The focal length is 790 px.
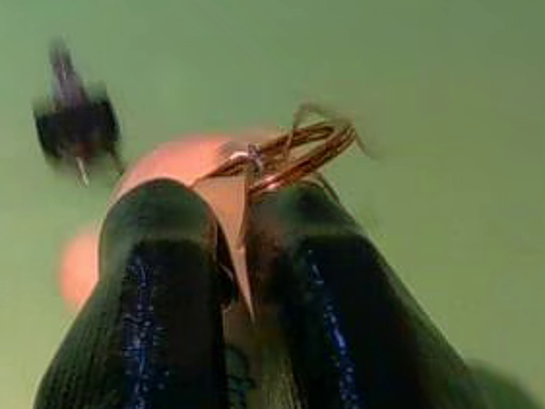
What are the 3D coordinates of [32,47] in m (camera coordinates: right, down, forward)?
(-0.060, -0.039, 0.189)

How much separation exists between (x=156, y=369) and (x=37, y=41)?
14.5 centimetres

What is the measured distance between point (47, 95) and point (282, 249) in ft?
0.383

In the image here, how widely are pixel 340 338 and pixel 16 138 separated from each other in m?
0.126

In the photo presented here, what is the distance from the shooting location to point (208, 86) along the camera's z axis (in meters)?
0.186

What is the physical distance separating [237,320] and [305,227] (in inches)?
0.57

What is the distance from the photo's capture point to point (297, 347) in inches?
2.82

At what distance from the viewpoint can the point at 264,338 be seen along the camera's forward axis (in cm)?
8.2

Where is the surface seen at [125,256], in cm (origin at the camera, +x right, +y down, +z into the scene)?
(-1.5, 0.5, 7.8)

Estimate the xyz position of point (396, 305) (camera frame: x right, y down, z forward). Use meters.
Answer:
(0.011, 0.009, 0.072)

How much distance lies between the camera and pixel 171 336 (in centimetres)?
6.8

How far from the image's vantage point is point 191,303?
0.072 m

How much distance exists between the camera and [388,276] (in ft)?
0.252

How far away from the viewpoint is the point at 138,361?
0.215ft

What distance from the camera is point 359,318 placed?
70mm

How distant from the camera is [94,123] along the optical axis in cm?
17.6

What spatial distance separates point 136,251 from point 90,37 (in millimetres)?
127
